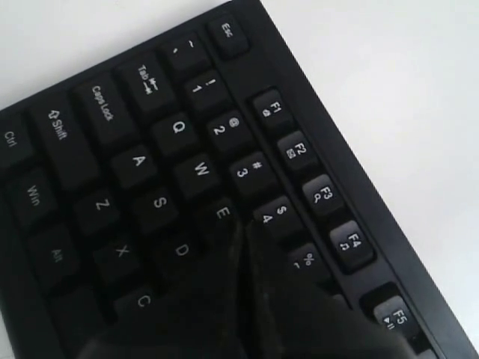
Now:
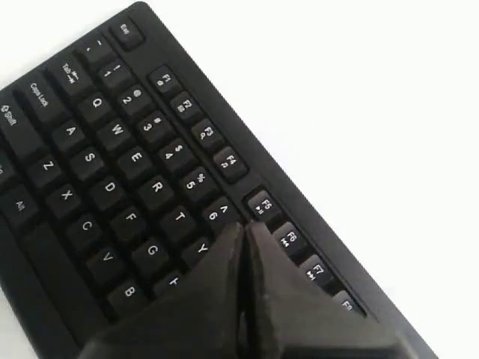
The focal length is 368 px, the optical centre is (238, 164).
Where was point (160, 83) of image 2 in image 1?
[266, 113]
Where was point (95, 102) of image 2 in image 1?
[176, 126]
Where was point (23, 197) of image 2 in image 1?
[63, 244]
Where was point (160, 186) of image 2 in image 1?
hidden
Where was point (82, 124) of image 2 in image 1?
[155, 153]
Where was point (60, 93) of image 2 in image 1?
[131, 105]
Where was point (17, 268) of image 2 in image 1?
[42, 341]
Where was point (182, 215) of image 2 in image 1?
hidden
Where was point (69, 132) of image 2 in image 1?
[137, 163]
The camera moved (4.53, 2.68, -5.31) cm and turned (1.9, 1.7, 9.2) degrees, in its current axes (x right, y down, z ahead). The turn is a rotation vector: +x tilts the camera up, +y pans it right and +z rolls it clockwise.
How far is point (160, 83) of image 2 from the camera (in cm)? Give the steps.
Match in image 1: (266, 113)
Lens distortion: small
Without the rotation = (266, 113) rotated by (-1.9, -1.7, -9.2) degrees = (248, 122)
Disparity in x = 248 − 160 = 88 px
Pixels from centre = 248 − 238 = 10 px
Depth = (focal length × move right − pixels from centre × move ahead) / disparity = (368 × 4.53 − 10 × (-5.31)) / 88 = (1667.04 − (-53.1)) / 88 = 1720.14 / 88 = 19.5 cm
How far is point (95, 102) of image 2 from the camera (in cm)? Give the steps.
Match in image 1: (176, 126)
Lens distortion: small
Without the rotation = (176, 126) rotated by (-1.9, -1.7, -9.2) degrees = (161, 149)
Disparity in x = 161 − 95 = 66 px
Pixels from centre = 161 − 238 = -77 px
Depth = (focal length × move right − pixels from centre × move ahead) / disparity = (368 × 4.53 − (-77) × (-5.31)) / 66 = (1667.04 − 408.87) / 66 = 1258.17 / 66 = 19.1 cm
